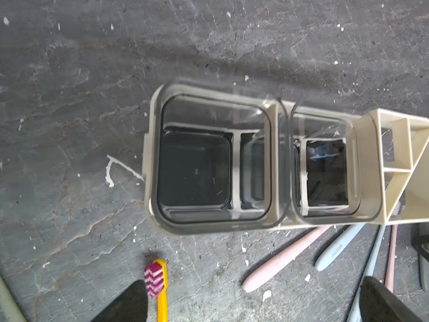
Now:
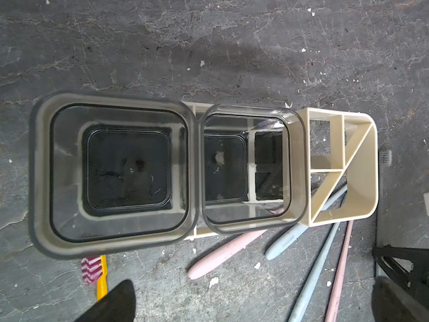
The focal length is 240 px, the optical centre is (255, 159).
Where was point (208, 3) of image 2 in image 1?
[250, 22]
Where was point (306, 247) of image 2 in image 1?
[353, 257]
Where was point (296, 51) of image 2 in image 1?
[330, 63]
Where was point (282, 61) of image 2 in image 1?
[318, 73]
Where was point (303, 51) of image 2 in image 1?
[335, 63]
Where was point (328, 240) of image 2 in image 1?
[375, 250]
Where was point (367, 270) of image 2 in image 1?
[414, 281]
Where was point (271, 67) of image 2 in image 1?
[308, 79]
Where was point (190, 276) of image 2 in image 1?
[245, 289]
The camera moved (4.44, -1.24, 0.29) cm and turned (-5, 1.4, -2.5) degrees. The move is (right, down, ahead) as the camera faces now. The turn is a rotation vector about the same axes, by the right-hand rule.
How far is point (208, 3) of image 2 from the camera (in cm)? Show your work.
In image 1: (250, 22)
Lens distortion: small, but non-square pixels can throw off triangulation
Estimated depth ≈ 26.1 cm
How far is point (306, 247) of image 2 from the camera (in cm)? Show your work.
In image 1: (353, 257)
Lens distortion: small, but non-square pixels can throw off triangulation
Estimated depth ≈ 30.8 cm
